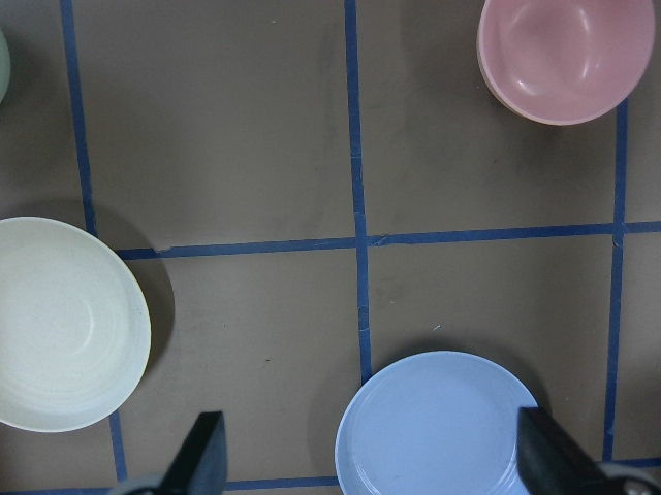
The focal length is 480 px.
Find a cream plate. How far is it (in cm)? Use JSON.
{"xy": [63, 324], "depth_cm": 44.8}
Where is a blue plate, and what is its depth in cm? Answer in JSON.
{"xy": [438, 427], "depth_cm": 46.8}
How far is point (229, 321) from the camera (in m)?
0.45
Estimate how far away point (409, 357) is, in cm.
43.8
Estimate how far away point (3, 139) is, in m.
0.43
